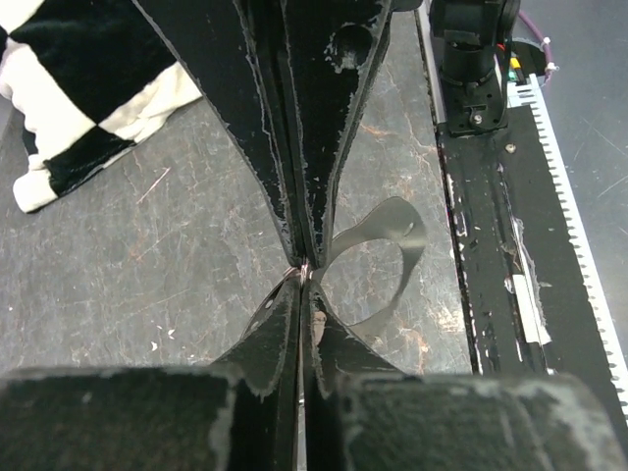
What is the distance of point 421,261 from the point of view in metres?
0.470

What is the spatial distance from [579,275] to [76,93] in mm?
636

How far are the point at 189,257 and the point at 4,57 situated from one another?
35.7 centimetres

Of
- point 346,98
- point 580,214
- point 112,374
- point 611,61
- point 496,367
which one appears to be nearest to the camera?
point 112,374

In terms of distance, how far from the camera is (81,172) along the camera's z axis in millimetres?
615

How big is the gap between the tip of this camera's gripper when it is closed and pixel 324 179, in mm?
56

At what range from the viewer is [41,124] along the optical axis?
568 millimetres

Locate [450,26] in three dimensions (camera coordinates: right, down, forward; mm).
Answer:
(146, -223, 453)

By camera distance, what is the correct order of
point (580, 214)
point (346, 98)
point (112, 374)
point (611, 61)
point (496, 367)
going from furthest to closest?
point (611, 61)
point (580, 214)
point (496, 367)
point (346, 98)
point (112, 374)

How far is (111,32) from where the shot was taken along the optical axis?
542mm

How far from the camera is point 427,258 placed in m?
0.470

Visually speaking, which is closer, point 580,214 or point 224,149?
point 580,214

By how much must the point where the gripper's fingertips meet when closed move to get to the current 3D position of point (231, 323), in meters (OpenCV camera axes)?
(-0.091, 0.082, 0.336)

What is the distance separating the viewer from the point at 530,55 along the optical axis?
55.5 cm

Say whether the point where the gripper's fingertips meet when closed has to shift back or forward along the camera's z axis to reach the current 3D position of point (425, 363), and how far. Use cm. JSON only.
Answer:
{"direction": "forward", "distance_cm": 27.6}

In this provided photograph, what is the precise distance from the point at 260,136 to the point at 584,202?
1.555 feet

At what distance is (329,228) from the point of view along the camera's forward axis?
0.400ft

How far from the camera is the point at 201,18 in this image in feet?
0.244

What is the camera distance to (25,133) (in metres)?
0.622

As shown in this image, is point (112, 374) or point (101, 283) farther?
point (101, 283)

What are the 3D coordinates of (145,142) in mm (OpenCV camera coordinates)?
(-256, -140, 637)

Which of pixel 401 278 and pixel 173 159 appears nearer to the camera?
pixel 401 278

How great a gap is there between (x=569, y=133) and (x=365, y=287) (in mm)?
300

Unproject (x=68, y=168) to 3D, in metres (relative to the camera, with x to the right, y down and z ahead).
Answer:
(-0.355, -0.097, 0.602)

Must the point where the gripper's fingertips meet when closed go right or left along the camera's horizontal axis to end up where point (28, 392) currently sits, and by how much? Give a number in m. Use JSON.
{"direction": "left", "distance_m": 0.017}

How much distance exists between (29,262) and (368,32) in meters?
0.658

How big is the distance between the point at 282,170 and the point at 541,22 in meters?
0.634
